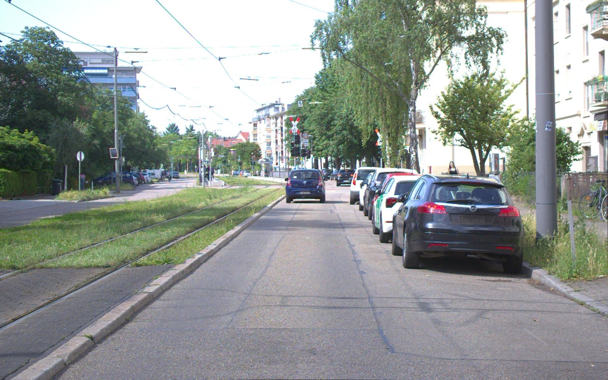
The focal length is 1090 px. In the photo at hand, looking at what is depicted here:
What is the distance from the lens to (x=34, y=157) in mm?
63997

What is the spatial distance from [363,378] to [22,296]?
19.1 ft

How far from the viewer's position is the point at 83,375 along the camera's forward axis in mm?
8075

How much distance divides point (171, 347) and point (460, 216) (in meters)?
7.57

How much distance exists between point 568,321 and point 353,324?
2.40 metres

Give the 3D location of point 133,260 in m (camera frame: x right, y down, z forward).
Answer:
(-2.69, 1.17, 17.32)

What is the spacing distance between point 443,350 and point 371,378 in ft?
4.85

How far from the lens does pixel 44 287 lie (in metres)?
13.5

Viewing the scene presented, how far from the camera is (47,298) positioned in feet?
41.3

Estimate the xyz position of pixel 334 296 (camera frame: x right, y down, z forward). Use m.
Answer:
(0.39, 1.30, 12.85)

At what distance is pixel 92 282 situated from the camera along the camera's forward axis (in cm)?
1419

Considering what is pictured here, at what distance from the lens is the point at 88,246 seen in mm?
19235

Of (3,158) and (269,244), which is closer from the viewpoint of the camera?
(269,244)

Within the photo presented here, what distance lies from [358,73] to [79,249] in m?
40.2

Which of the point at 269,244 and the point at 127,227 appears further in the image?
the point at 127,227

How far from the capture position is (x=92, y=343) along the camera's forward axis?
909cm

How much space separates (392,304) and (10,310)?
4220 millimetres

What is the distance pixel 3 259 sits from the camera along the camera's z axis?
650 inches

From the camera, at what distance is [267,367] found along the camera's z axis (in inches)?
331

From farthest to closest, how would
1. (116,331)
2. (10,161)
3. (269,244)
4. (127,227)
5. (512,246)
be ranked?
(10,161), (127,227), (269,244), (512,246), (116,331)

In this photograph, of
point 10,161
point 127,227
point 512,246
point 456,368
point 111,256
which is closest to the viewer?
point 456,368

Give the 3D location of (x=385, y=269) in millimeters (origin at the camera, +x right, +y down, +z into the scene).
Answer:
(1260, 1249, 16294)

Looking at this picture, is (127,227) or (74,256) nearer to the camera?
(74,256)
